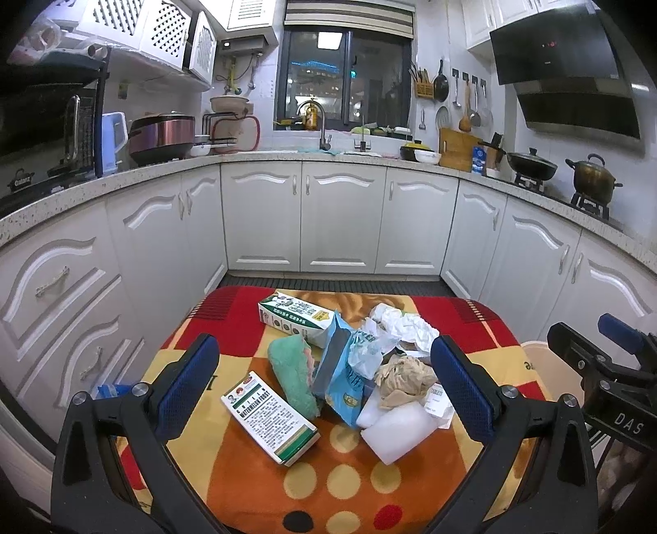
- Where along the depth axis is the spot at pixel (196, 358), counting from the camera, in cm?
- 8.5 cm
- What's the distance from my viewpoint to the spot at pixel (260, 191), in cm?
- 131.2 cm
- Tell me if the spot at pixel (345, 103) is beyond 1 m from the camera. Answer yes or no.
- yes
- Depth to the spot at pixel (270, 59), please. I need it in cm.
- 136.3 cm
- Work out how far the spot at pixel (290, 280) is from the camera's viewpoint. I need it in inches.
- 60.7 in
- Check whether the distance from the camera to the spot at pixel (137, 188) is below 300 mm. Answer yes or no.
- no
